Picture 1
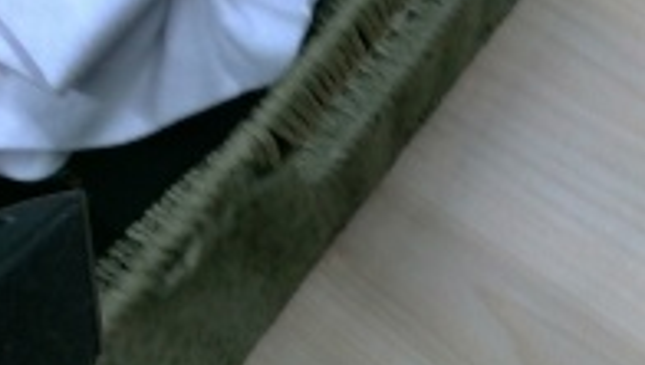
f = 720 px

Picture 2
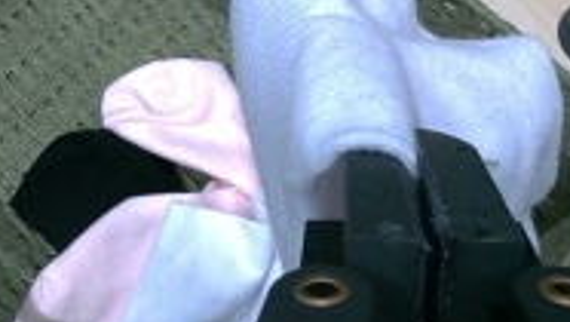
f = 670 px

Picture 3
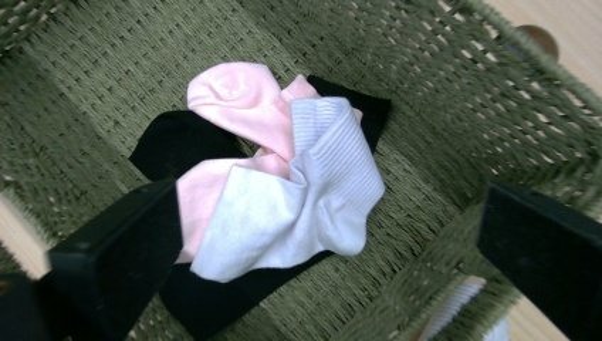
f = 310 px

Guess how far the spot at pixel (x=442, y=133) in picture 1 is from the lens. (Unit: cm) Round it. 27 cm
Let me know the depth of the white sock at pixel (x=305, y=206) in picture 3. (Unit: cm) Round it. 21 cm
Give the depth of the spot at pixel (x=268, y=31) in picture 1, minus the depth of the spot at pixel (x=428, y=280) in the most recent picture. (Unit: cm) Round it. 6 cm
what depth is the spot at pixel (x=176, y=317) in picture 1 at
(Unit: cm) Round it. 17 cm
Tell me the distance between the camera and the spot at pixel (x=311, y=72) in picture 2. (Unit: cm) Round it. 12 cm
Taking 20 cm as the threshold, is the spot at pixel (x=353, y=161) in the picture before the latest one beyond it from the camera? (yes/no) no
